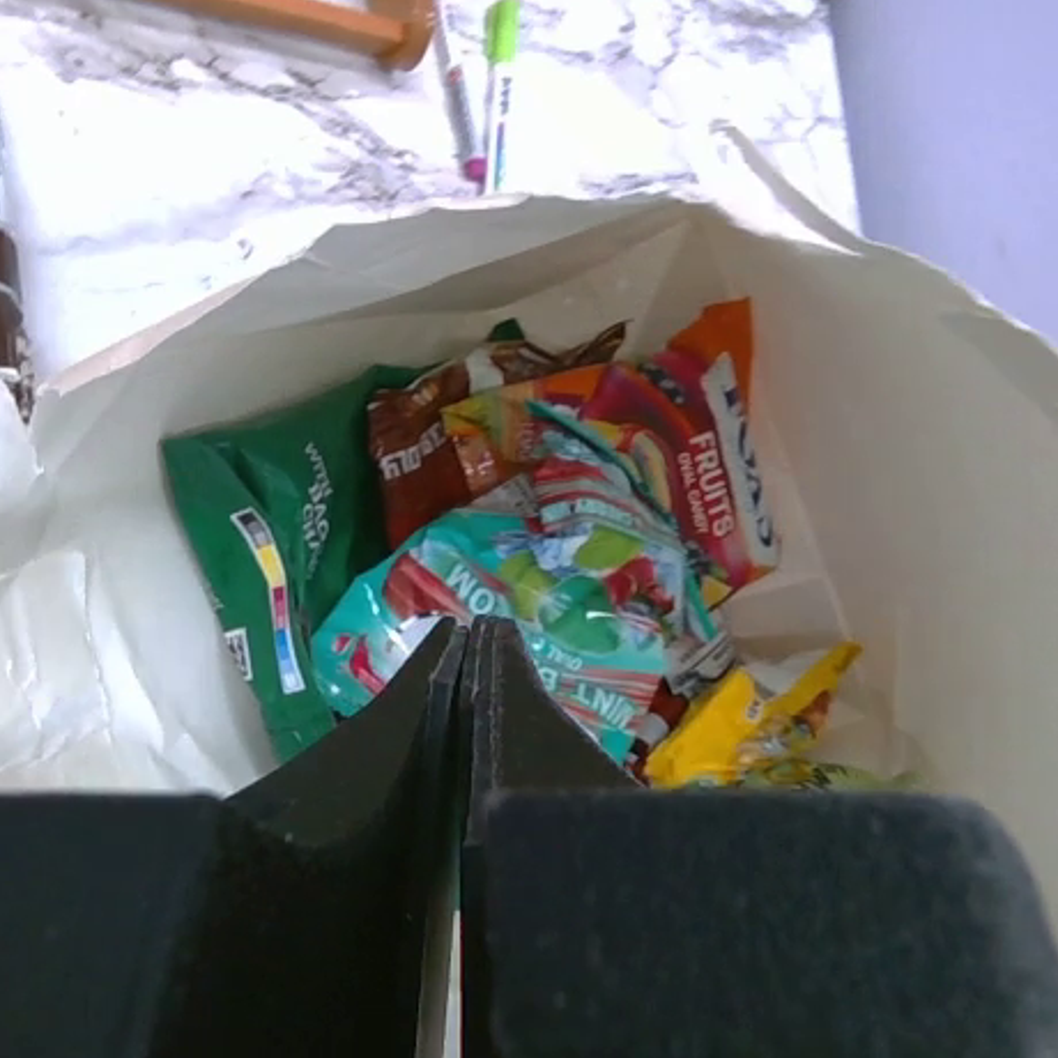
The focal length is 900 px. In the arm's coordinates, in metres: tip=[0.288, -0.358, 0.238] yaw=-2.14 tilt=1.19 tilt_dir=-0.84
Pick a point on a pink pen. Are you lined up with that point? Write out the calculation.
Pink pen: at (456, 97)
Where the gripper would land if it went straight down: (225, 679)
Error right in the image: about 0.120 m
Error up in the image: about 0.297 m
Image right, in the arm's axes = (cos(yaw), sin(yaw)) = (cos(-2.14), sin(-2.14)) = (-0.539, -0.842)
Image up, in the arm's axes = (-sin(yaw), cos(yaw)) = (0.842, -0.539)
Move = error right * image right + error up * image up = 0.120 * (-0.539, -0.842) + 0.297 * (0.842, -0.539) = (0.185, -0.261) m
New position = tip + move = (0.288, -0.358) + (0.185, -0.261) = (0.473, -0.619) m
Distance to move = sqrt(0.185^2 + (-0.261)^2) = 0.320 m
Lined up (within 0.02 m)? 0.320 >= 0.02, so no
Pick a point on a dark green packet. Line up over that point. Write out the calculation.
Dark green packet: at (279, 500)
Where the gripper would land if it went straight down: (225, 679)
Error right in the image: about 0.006 m
Error up in the image: about 0.049 m
Image right, in the arm's axes = (cos(yaw), sin(yaw)) = (cos(-2.14), sin(-2.14)) = (-0.539, -0.842)
Image up, in the arm's axes = (-sin(yaw), cos(yaw)) = (0.842, -0.539)
Move = error right * image right + error up * image up = 0.006 * (-0.539, -0.842) + 0.049 * (0.842, -0.539) = (0.038, -0.031) m
New position = tip + move = (0.288, -0.358) + (0.038, -0.031) = (0.326, -0.389) m
Distance to move = sqrt(0.038^2 + (-0.031)^2) = 0.049 m
Already lined up (within 0.02 m)? 0.049 >= 0.02, so no
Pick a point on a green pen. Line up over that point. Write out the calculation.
Green pen: at (502, 17)
Where the gripper would land if it went straight down: (225, 679)
Error right in the image: about 0.145 m
Error up in the image: about 0.354 m
Image right, in the arm's axes = (cos(yaw), sin(yaw)) = (cos(-2.14), sin(-2.14)) = (-0.539, -0.842)
Image up, in the arm's axes = (-sin(yaw), cos(yaw)) = (0.842, -0.539)
Move = error right * image right + error up * image up = 0.145 * (-0.539, -0.842) + 0.354 * (0.842, -0.539) = (0.220, -0.313) m
New position = tip + move = (0.288, -0.358) + (0.220, -0.313) = (0.508, -0.671) m
Distance to move = sqrt(0.220^2 + (-0.313)^2) = 0.383 m
Already lined up (within 0.02 m)? 0.383 >= 0.02, so no
